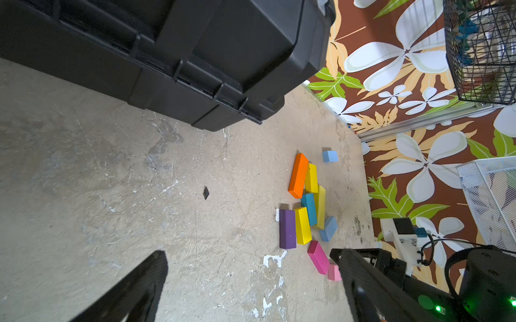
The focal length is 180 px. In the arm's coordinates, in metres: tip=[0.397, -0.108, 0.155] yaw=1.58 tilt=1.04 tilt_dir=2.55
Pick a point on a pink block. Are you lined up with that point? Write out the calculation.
Pink block: at (316, 253)
Going straight down, the gripper lands at: (164, 241)
Offset right in the picture ≈ 0.288 m
Offset up in the picture ≈ -0.037 m
Picture right, in the arm's axes = (cos(yaw), sin(yaw)) = (cos(1.58), sin(1.58)) = (-0.009, 1.000)
Picture up, in the arm's axes = (-sin(yaw), cos(yaw)) = (-1.000, -0.009)
Move = offset right × picture right + offset up × picture up = 0.288 × (-0.009, 1.000) + (-0.037) × (-1.000, -0.009) = (0.034, 0.288) m
Goal = tip + move = (0.397, -0.108) + (0.034, 0.288) = (0.431, 0.180) m
Length of the move = √(0.034² + 0.288²) = 0.290 m
Lined up (within 0.02 m)? 0.290 ≥ 0.02, so no
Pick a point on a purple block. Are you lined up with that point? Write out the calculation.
Purple block: at (287, 215)
Going straight down, the gripper lands at: (164, 241)
Offset right in the picture ≈ 0.197 m
Offset up in the picture ≈ 0.029 m
Picture right, in the arm's axes = (cos(yaw), sin(yaw)) = (cos(1.58), sin(1.58)) = (-0.009, 1.000)
Picture up, in the arm's axes = (-sin(yaw), cos(yaw)) = (-1.000, -0.009)
Move = offset right × picture right + offset up × picture up = 0.197 × (-0.009, 1.000) + 0.029 × (-1.000, -0.009) = (-0.031, 0.197) m
Goal = tip + move = (0.397, -0.108) + (-0.031, 0.197) = (0.366, 0.089) m
Length of the move = √((-0.031)² + 0.197²) = 0.199 m
Lined up (within 0.02 m)? 0.199 ≥ 0.02, so no
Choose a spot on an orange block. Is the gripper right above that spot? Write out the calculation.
Orange block: at (296, 186)
Going straight down, the gripper lands at: (164, 241)
Offset right in the picture ≈ 0.231 m
Offset up in the picture ≈ 0.082 m
Picture right, in the arm's axes = (cos(yaw), sin(yaw)) = (cos(1.58), sin(1.58)) = (-0.009, 1.000)
Picture up, in the arm's axes = (-sin(yaw), cos(yaw)) = (-1.000, -0.009)
Move = offset right × picture right + offset up × picture up = 0.231 × (-0.009, 1.000) + 0.082 × (-1.000, -0.009) = (-0.084, 0.230) m
Goal = tip + move = (0.397, -0.108) + (-0.084, 0.230) = (0.313, 0.122) m
Length of the move = √((-0.084)² + 0.230²) = 0.245 m
Lined up (within 0.02 m)? 0.245 ≥ 0.02, so no
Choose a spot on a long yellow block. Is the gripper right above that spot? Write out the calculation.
Long yellow block: at (319, 197)
Going straight down, the gripper lands at: (164, 241)
Offset right in the picture ≈ 0.320 m
Offset up in the picture ≈ 0.069 m
Picture right, in the arm's axes = (cos(yaw), sin(yaw)) = (cos(1.58), sin(1.58)) = (-0.009, 1.000)
Picture up, in the arm's axes = (-sin(yaw), cos(yaw)) = (-1.000, -0.009)
Move = offset right × picture right + offset up × picture up = 0.320 × (-0.009, 1.000) + 0.069 × (-1.000, -0.009) = (-0.072, 0.319) m
Goal = tip + move = (0.397, -0.108) + (-0.072, 0.319) = (0.325, 0.211) m
Length of the move = √((-0.072)² + 0.319²) = 0.327 m
Lined up (within 0.02 m)? 0.327 ≥ 0.02, so no
